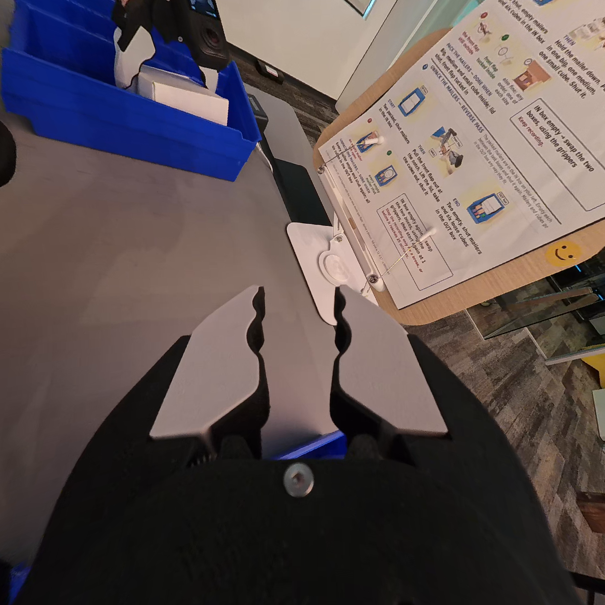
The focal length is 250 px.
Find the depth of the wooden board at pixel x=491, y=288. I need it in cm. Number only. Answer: 28.3
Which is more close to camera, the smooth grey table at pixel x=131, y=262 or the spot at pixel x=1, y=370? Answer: spot at pixel x=1, y=370
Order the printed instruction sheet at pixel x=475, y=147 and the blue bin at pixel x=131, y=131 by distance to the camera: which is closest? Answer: printed instruction sheet
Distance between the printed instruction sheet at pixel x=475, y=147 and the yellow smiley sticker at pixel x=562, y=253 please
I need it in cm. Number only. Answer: 14.8
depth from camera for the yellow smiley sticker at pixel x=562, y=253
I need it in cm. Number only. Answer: 25.1
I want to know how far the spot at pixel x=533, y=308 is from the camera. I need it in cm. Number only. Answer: 303.8
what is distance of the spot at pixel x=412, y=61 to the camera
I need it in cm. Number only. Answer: 33.7
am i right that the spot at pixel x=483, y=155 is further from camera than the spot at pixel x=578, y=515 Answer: No.
